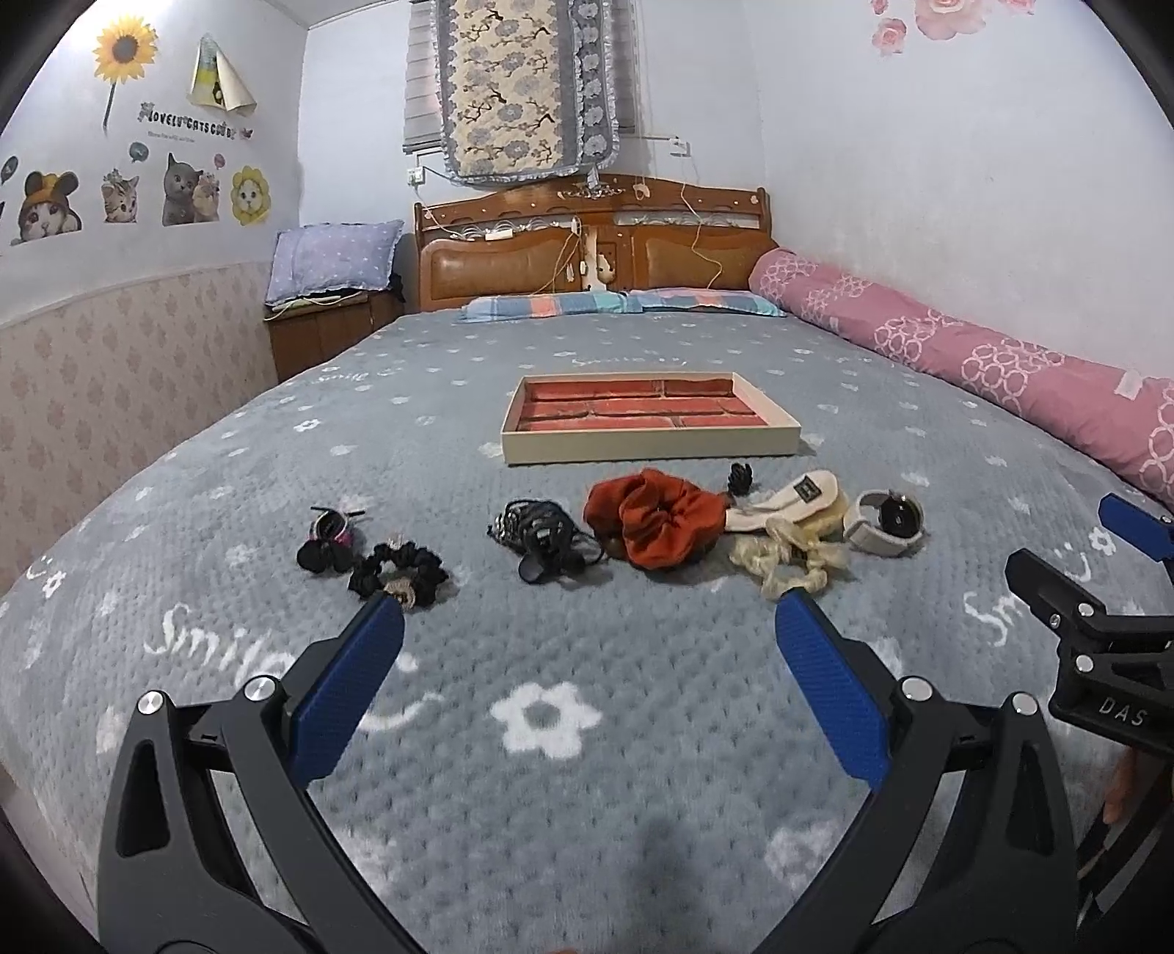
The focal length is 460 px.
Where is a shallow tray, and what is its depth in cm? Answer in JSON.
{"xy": [650, 434], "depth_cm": 46.0}
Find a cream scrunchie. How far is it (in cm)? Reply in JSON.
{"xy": [789, 566], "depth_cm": 28.8}
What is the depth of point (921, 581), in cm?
26.0
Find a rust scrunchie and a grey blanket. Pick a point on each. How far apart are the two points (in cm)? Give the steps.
Rust scrunchie: at (654, 522), depth ≈ 29.7 cm
Grey blanket: at (588, 734), depth ≈ 18.8 cm
Difference in the image plane ≈ 10.0 cm
Depth difference = 29.7 − 18.8 = 10.9 cm
Distance = √(difference in the image plane² + depth difference²) = √(10.0² + 10.9²) = 14.8 cm
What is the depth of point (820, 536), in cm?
32.8
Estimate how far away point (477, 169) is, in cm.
178.2
